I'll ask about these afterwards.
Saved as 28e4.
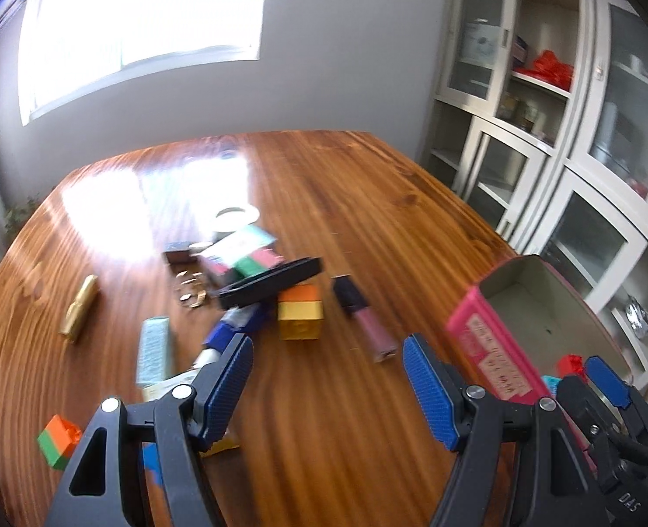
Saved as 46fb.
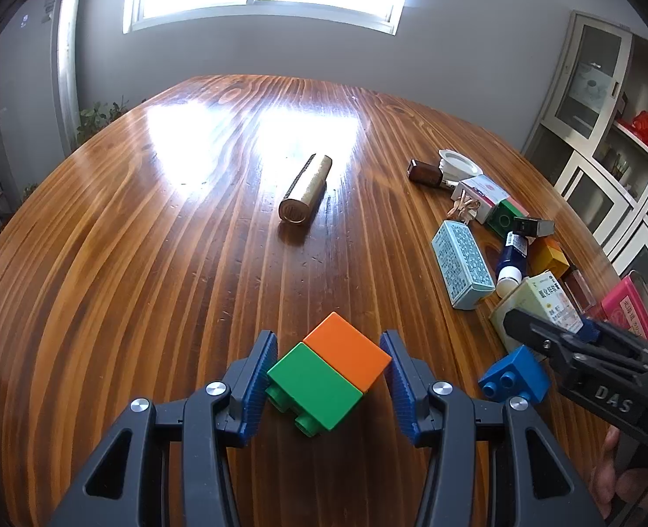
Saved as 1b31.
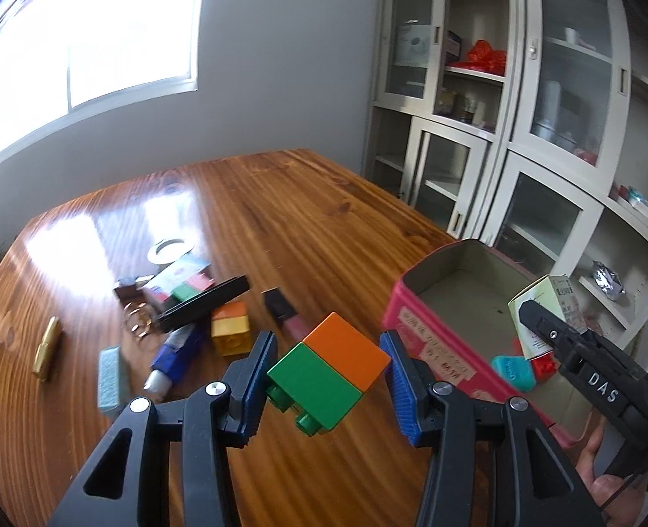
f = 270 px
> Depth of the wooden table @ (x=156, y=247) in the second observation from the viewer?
Along the camera's viewing axis, the wooden table @ (x=156, y=247) in the second observation is 15.7 cm out.
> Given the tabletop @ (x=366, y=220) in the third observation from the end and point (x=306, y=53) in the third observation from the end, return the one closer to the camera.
When the tabletop @ (x=366, y=220) in the third observation from the end and point (x=306, y=53) in the third observation from the end are compared by distance to the camera, the closer is the tabletop @ (x=366, y=220) in the third observation from the end.
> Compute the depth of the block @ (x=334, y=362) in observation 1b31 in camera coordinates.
The block @ (x=334, y=362) in observation 1b31 has a depth from the camera of 9.5 cm.
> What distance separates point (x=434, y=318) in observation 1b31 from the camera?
Seen from the camera, point (x=434, y=318) in observation 1b31 lies at a depth of 20.8 cm.
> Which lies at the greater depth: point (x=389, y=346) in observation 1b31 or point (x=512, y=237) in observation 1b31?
Of the pair point (x=389, y=346) in observation 1b31 and point (x=512, y=237) in observation 1b31, the one farther out is point (x=512, y=237) in observation 1b31.
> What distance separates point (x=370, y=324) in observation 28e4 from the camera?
The estimated depth of point (x=370, y=324) in observation 28e4 from the camera is 23.2 cm.
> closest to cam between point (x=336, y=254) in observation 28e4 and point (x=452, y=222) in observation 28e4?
Between point (x=336, y=254) in observation 28e4 and point (x=452, y=222) in observation 28e4, the one more in the foreground is point (x=336, y=254) in observation 28e4.
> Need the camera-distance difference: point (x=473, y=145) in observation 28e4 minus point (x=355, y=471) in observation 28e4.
Point (x=473, y=145) in observation 28e4 is more remote from the camera than point (x=355, y=471) in observation 28e4 by 93.4 cm.
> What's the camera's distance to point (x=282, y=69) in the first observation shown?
The distance from the camera to point (x=282, y=69) in the first observation shown is 99.2 cm.
